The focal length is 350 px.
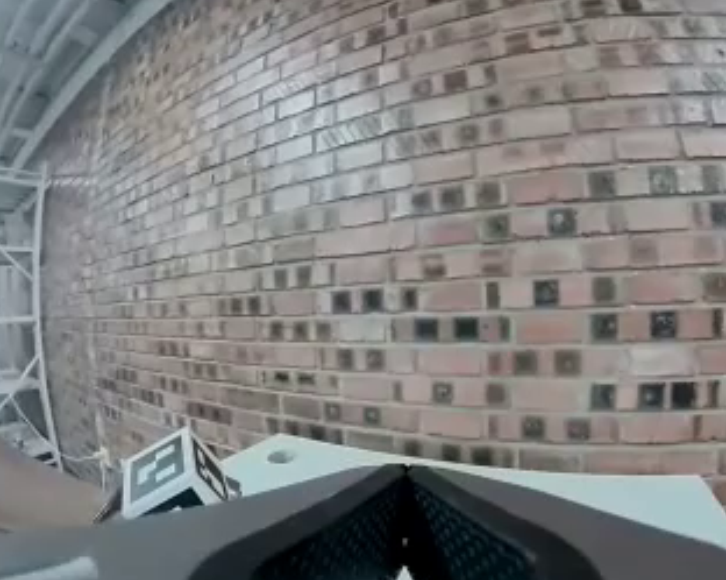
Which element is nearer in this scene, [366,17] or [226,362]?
[366,17]

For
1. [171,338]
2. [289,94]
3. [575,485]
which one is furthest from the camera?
[171,338]

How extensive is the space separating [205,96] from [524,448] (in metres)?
1.287

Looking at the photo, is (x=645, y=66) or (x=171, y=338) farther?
(x=171, y=338)

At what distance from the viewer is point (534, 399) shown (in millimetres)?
545

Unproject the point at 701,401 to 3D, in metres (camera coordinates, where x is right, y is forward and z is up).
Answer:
(0.544, 0.401, -0.182)

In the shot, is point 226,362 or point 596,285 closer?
point 596,285

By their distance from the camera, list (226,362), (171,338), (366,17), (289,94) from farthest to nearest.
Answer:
1. (171,338)
2. (226,362)
3. (289,94)
4. (366,17)

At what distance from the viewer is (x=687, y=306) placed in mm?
421

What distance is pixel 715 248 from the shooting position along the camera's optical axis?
0.396 metres

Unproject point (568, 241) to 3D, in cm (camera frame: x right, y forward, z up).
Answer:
(34.0, 52.0, 8.4)

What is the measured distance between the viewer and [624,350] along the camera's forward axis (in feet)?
1.547

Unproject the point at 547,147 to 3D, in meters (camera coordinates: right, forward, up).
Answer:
(0.315, 0.536, 0.251)

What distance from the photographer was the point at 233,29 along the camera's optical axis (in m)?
0.980

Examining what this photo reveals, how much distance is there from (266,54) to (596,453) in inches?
48.36

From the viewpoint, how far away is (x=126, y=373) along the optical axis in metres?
1.258

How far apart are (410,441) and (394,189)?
19.83 inches

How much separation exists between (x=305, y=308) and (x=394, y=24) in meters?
0.677

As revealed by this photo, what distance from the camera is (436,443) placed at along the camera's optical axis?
635 mm

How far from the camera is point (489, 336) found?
1.927 feet

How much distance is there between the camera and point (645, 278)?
0.457 m

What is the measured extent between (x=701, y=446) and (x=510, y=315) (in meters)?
0.410

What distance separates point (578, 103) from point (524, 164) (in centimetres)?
15.0
